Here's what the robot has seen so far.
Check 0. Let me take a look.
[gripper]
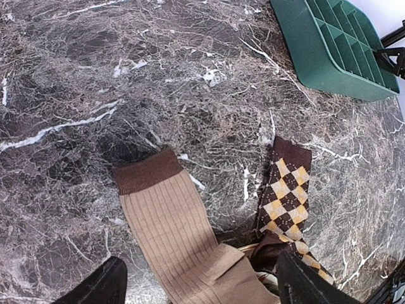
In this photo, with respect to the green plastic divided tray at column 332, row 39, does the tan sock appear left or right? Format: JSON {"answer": "left"}
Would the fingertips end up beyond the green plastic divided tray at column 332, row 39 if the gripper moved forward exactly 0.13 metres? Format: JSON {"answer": false}
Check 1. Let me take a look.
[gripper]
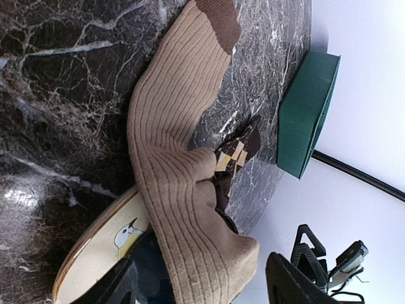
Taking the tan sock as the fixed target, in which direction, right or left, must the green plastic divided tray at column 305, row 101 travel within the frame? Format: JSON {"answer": "left"}
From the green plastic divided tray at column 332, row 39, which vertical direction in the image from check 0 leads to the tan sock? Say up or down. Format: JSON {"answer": "down"}
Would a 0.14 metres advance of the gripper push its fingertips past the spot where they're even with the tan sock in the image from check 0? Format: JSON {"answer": true}
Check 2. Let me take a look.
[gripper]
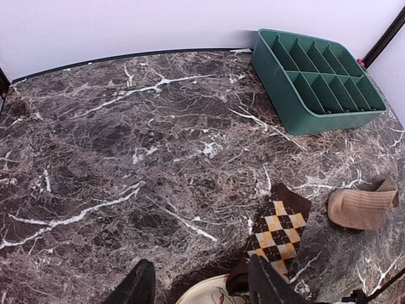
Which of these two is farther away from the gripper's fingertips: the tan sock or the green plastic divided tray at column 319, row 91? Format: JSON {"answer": "green plastic divided tray"}
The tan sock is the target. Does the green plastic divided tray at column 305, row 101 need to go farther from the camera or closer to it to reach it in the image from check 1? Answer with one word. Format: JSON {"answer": "closer"}
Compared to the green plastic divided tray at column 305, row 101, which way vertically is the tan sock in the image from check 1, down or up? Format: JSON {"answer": "down"}
